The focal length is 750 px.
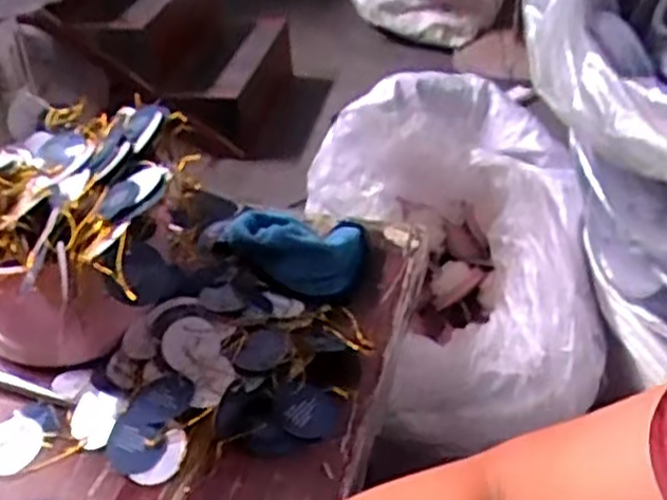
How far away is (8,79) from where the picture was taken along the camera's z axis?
1008mm

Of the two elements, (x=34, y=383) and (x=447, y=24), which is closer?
(x=34, y=383)

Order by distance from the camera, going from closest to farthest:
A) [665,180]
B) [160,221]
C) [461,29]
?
[665,180]
[160,221]
[461,29]

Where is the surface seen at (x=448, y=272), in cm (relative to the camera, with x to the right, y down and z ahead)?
(14.5, 2.8, 95.5)

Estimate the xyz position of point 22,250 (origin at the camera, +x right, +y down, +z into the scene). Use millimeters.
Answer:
(-254, 0, 598)

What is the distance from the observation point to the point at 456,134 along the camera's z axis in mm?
871

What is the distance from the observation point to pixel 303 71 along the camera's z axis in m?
2.76

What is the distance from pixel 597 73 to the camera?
576 millimetres

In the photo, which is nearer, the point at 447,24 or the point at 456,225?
the point at 456,225

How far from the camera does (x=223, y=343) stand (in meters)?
0.65

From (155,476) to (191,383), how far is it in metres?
0.08

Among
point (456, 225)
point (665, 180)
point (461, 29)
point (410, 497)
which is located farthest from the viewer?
point (461, 29)

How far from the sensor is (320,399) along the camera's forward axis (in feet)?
2.05

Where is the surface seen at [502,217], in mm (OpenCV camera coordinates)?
(192, -37, 864)

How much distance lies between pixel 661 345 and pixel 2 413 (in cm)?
61.6

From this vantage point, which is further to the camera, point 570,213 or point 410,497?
point 570,213

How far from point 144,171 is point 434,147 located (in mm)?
384

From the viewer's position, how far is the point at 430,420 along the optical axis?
856mm

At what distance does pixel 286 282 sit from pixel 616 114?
318mm

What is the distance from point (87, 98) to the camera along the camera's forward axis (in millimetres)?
2268

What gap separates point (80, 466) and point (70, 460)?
0.01 metres

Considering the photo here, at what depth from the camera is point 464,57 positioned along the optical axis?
1.60 m

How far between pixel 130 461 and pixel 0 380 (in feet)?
0.53
